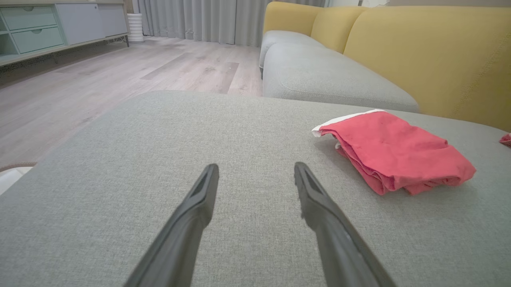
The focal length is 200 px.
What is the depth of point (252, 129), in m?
0.33
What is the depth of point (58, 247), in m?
0.17
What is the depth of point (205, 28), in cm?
334.5
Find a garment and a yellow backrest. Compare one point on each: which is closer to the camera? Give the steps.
Garment: pixel (401, 158), depth: about 23.8 cm
Yellow backrest: pixel (437, 48), depth: about 71.3 cm
Depths: 23.8 < 71.3
Closer to the camera: garment
